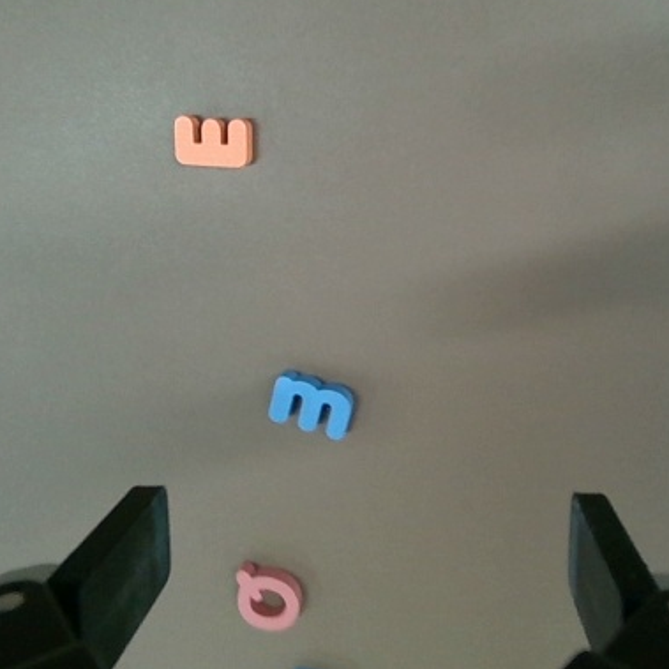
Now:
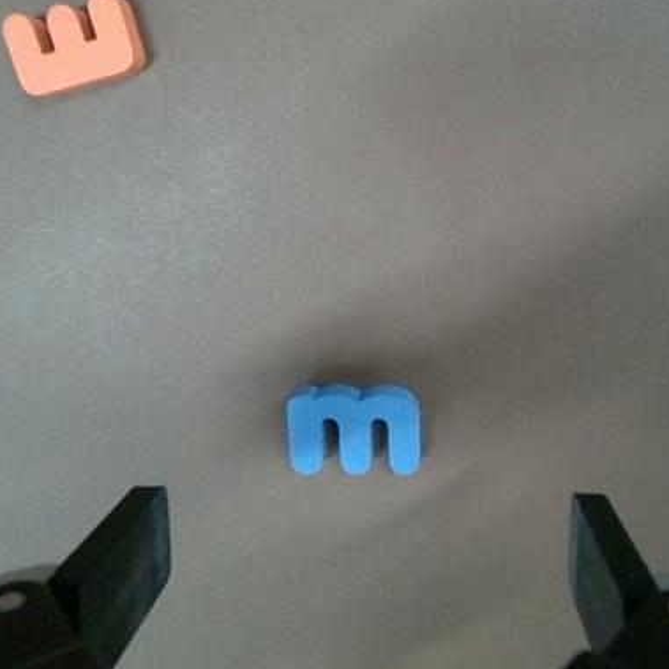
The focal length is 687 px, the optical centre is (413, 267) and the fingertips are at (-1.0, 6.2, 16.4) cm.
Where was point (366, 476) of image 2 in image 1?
[311, 433]
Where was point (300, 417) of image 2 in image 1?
[282, 388]
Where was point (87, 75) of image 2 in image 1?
[216, 162]
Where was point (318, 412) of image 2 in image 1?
[293, 389]
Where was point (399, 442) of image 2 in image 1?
[335, 420]
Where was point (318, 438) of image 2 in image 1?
[288, 403]
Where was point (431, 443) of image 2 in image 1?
[354, 424]
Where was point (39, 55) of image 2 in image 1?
[191, 143]
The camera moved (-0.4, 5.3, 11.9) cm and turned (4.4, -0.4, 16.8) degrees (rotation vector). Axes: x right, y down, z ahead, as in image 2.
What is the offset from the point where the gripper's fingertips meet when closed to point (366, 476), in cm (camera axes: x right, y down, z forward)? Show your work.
In image 1: (311, 433)
Lens distortion: small
With the camera's turn undone = (311, 433) rotated by (-4.4, 0.4, -16.8) degrees = (375, 512)
Shift in y = 512 - 476 = 36 px
Pixels from centre = 512 - 267 = 245 px
Depth = (focal length * move down - pixels from centre * move ahead) / shift = (687 * 5.3 - 245 * 11.9) / 36 = (3641.1 - 2915.5) / 36 = 725.6 / 36 = 20.2 cm
Right of the camera = (x - centre x) * depth / focal length = (366 - 413) * 20.2 / 687 = -1.4 cm
Down from the camera = (y - centre y) * depth / focal length = (476 - 267) * 20.2 / 687 = 6.1 cm
From the fingertips = (right, down, depth) - fingertips = (-1.4, 6.1, 20.2) - (-1.0, 6.2, 16.4) = (-0.4, -0.1, 3.8) cm
If I closed now, would that point be between the fingertips? no
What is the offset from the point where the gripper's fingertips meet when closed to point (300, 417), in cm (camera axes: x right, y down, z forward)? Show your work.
In image 1: (282, 388)
Lens distortion: small
With the camera's turn undone = (282, 388) rotated by (-4.4, 0.4, -16.8) degrees = (334, 475)
Shift in y = 475 - 417 = 58 px
Pixels from centre = 475 - 267 = 208 px
Depth = (focal length * move down - pixels from centre * move ahead) / shift = (687 * 5.3 - 208 * 11.9) / 58 = (3641.1 - 2475.2) / 58 = 1165.9 / 58 = 20.1 cm
Right of the camera = (x - centre x) * depth / focal length = (300 - 413) * 20.1 / 687 = -3.3 cm
Down from the camera = (y - centre y) * depth / focal length = (417 - 267) * 20.1 / 687 = 4.4 cm
From the fingertips = (right, down, depth) - fingertips = (-3.3, 4.4, 20.1) - (-1.0, 6.2, 16.4) = (-2.3, -1.8, 3.7) cm
If I closed now, would that point be between the fingertips? no
